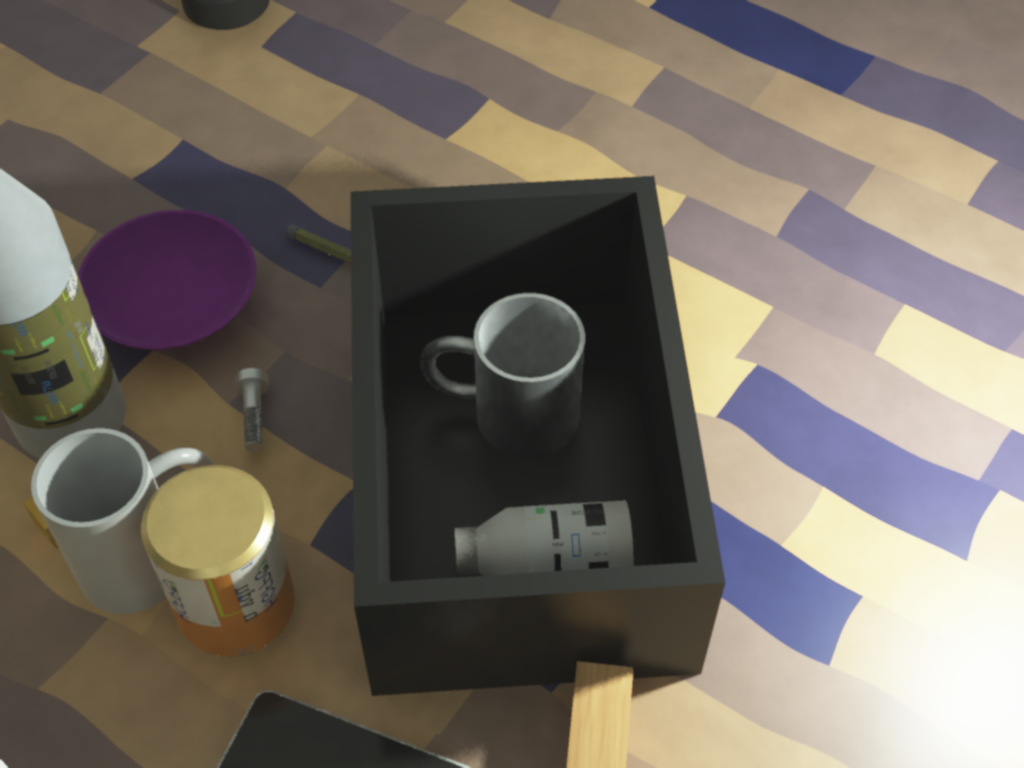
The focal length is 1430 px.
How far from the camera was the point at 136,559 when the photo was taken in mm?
850

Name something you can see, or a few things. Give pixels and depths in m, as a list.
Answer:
- bolt (252,393): 0.970 m
- mug (96,491): 0.888 m

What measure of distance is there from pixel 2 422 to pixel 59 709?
22.0 centimetres

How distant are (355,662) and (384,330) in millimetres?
251

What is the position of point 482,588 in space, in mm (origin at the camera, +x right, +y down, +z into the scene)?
(-16, 110, 771)

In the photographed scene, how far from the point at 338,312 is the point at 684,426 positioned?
31.1 cm

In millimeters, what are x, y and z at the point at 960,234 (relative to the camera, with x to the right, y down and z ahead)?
(336, -112, 1075)

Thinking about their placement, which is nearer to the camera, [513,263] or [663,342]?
[663,342]

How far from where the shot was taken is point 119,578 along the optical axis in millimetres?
857

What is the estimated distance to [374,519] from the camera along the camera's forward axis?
79.5cm

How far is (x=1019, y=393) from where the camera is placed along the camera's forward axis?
0.991 m

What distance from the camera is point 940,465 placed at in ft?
3.140

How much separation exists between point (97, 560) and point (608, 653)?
303 millimetres

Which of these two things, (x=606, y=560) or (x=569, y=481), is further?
(x=569, y=481)

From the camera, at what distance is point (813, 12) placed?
1.218 meters

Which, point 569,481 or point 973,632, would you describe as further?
point 569,481

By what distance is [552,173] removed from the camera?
111.0cm

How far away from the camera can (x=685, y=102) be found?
1155 mm
